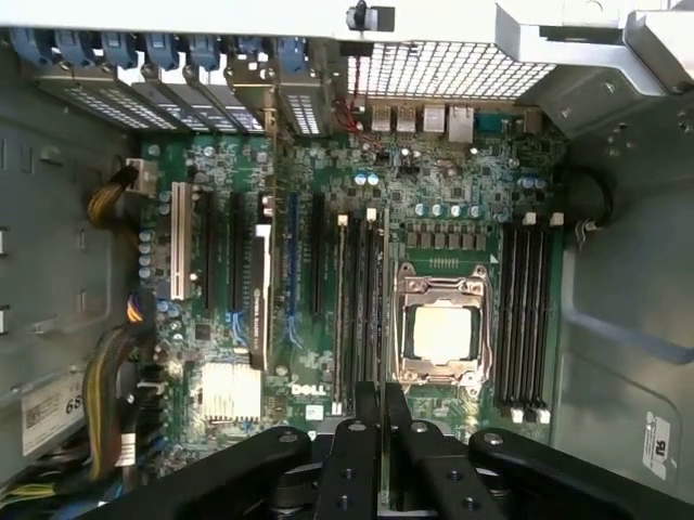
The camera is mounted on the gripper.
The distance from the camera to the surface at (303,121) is 27.3 centimetres.
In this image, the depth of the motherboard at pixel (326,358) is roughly 33.0 centimetres.
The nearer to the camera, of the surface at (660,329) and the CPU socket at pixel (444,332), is the surface at (660,329).
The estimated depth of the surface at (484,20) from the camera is 16.8 centimetres.
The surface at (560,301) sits 32.7 centimetres from the camera.
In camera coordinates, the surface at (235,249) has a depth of 32.0 centimetres.
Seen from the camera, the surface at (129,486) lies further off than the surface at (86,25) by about 12.3 centimetres.
